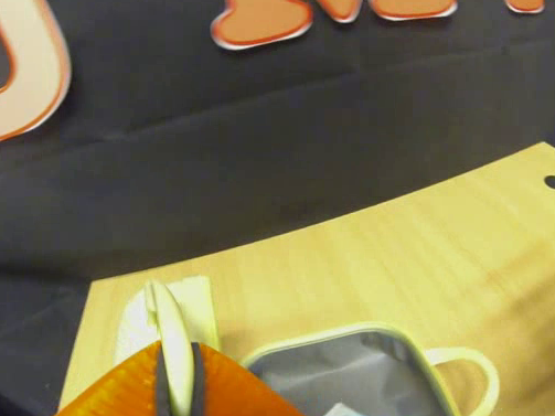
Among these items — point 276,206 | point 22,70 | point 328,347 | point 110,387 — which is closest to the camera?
point 110,387

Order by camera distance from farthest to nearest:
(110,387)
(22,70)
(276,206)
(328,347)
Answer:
(276,206) > (328,347) > (22,70) > (110,387)

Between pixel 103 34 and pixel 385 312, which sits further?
pixel 385 312

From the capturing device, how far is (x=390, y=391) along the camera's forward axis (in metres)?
0.381

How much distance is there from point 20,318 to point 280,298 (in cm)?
55.8

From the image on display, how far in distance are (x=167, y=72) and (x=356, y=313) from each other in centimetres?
46.5

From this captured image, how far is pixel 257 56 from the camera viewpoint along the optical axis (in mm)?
398

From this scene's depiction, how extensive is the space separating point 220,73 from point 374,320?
0.441 meters

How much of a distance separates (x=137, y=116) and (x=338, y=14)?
0.300 meters

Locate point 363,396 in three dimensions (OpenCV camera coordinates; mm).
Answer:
(127, 268, 385)

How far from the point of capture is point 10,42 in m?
0.282

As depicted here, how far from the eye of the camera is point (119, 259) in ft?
1.844

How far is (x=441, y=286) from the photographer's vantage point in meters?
0.518

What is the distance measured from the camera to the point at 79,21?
11.71 inches

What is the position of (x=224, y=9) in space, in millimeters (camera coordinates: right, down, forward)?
(-45, -256, 342)

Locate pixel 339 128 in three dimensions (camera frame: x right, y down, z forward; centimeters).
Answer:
(9.5, -12.9, 50.3)

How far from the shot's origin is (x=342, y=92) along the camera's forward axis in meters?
0.467

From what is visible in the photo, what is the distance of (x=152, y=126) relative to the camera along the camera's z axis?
1.370 ft

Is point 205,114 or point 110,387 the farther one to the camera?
point 205,114

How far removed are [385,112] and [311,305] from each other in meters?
0.353

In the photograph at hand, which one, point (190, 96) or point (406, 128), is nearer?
point (190, 96)

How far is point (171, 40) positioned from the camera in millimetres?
351

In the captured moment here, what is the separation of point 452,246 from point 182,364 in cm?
58.8
